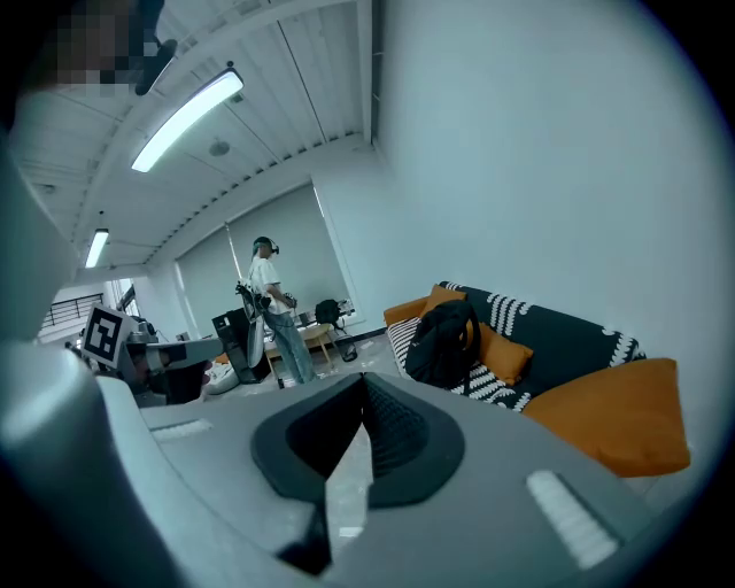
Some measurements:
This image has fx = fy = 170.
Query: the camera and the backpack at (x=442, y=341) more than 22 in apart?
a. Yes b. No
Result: a. Yes
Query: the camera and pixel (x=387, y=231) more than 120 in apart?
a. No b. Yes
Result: a. No
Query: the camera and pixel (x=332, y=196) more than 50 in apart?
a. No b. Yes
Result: b. Yes
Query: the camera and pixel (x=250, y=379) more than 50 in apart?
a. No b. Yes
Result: b. Yes
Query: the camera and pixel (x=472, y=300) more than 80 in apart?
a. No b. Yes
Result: a. No
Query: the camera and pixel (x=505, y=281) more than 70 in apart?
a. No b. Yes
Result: a. No
